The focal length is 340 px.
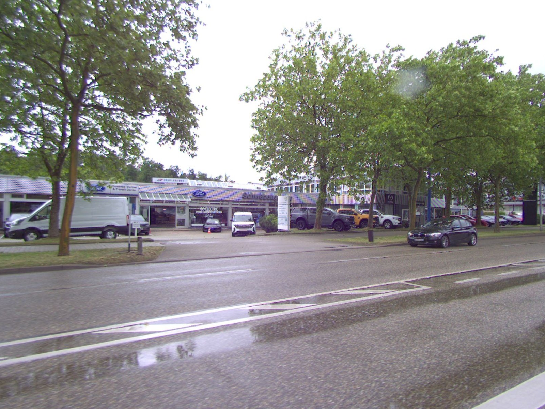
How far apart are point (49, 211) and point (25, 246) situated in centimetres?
326

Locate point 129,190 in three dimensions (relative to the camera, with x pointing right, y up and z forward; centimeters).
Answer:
(-1334, 129, 3074)

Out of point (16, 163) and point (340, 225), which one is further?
point (340, 225)

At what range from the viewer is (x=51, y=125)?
14.5 metres

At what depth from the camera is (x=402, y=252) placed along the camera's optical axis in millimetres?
12920

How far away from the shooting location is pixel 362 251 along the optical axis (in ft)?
44.9

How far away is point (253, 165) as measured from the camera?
21.4 m

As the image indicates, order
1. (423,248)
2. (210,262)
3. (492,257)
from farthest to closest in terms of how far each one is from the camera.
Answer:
(423,248)
(492,257)
(210,262)

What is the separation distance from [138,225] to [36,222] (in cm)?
515

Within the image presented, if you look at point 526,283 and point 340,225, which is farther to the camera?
point 340,225

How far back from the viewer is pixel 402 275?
26.2ft

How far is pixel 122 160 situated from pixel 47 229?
185 inches

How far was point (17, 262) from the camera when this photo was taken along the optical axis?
9.02m

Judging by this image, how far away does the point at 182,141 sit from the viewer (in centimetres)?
1208

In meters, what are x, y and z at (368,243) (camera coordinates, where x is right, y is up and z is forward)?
(4.88, -1.90, 17.34)

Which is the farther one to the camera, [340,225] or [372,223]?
[372,223]

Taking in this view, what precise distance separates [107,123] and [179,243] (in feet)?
19.7

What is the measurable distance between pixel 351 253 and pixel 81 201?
14616mm

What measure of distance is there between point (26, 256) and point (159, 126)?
6413 millimetres

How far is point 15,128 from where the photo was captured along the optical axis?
14.1 m

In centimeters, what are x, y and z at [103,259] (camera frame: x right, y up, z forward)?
(-528, -166, 1024)

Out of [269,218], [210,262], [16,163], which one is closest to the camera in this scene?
[210,262]

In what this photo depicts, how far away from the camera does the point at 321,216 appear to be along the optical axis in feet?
90.0
